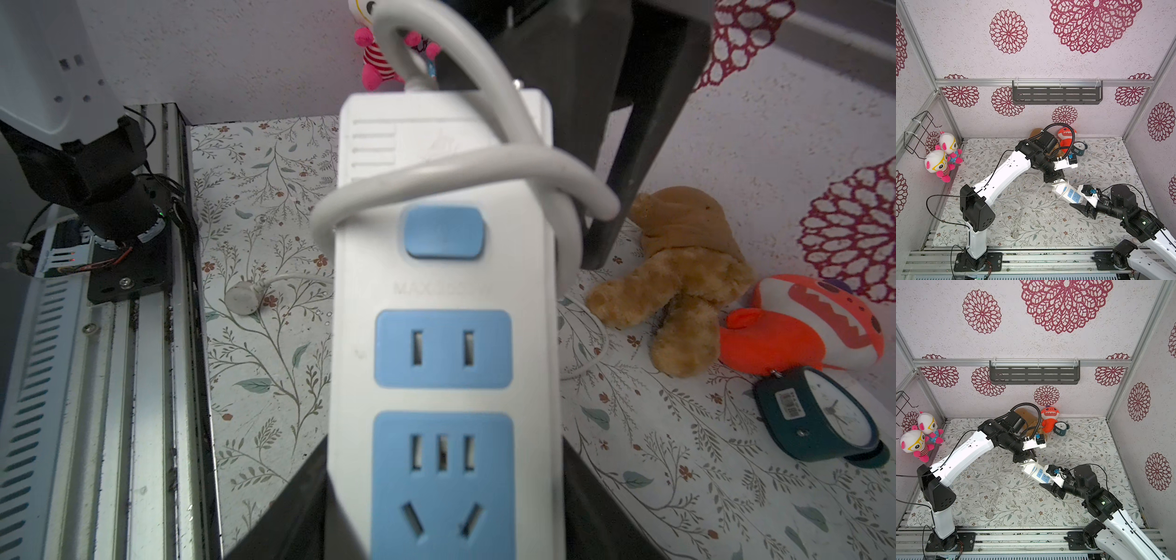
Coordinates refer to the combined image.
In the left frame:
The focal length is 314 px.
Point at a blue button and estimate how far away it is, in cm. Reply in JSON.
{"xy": [442, 233], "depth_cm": 7.4}
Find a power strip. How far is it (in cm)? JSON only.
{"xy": [440, 290], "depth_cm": 7.4}
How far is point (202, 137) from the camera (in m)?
0.535
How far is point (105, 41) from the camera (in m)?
0.489
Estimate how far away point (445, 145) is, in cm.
7.7
